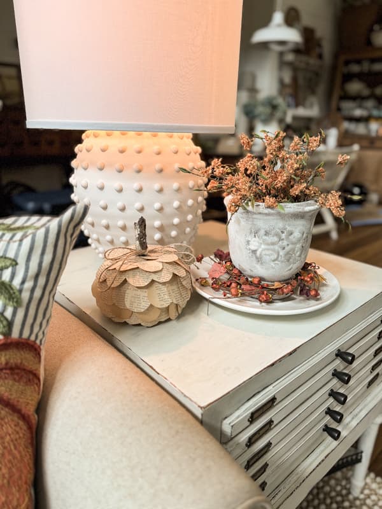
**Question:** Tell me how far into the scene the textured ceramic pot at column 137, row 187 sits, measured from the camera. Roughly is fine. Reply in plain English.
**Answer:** Seen from the camera, the textured ceramic pot at column 137, row 187 lies at a depth of 102 cm.

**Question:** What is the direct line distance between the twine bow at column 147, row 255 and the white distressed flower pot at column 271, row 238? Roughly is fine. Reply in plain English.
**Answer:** The segment joining the twine bow at column 147, row 255 and the white distressed flower pot at column 271, row 238 has a length of 22 cm.

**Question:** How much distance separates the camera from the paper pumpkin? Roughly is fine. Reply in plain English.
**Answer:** The distance from the camera to the paper pumpkin is 87 cm.

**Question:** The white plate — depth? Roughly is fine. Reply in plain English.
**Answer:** The z-distance from the camera to the white plate is 95 cm.

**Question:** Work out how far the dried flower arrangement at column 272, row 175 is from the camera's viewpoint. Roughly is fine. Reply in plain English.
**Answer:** The range from the camera to the dried flower arrangement at column 272, row 175 is 91 cm.

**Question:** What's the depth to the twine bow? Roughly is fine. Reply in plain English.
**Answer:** The twine bow is at a depth of 93 cm.

